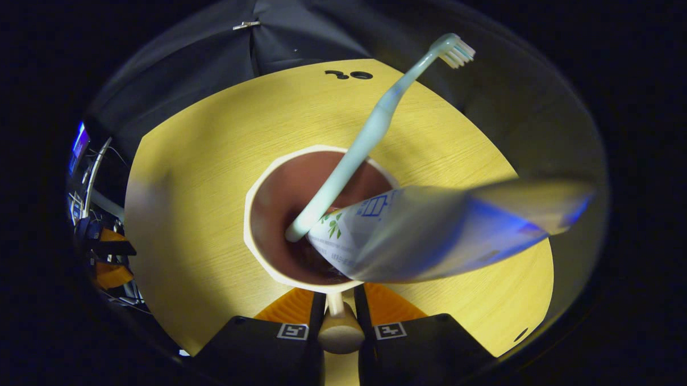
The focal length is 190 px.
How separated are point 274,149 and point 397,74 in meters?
0.387

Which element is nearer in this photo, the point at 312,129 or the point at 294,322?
the point at 294,322

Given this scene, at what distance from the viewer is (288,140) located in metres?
0.244

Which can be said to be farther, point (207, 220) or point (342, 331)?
point (207, 220)

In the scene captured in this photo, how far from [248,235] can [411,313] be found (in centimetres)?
9.8

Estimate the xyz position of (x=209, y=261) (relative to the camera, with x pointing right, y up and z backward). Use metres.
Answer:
(-0.162, -0.095, -0.161)

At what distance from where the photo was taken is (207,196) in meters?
0.201

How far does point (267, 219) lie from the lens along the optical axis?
0.102 metres

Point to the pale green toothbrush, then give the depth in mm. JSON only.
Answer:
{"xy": [365, 142], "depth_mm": 91}

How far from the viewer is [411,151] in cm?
23.8

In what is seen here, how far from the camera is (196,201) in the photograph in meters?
0.197

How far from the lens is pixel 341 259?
0.257ft

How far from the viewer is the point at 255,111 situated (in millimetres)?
279

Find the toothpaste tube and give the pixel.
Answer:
(421, 233)

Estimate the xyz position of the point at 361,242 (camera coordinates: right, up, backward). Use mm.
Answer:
(7, -22, -69)

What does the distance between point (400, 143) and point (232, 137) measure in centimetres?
26.8

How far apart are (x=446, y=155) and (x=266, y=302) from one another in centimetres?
31.7

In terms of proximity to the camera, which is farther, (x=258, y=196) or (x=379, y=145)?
(x=379, y=145)

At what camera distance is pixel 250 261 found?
167mm
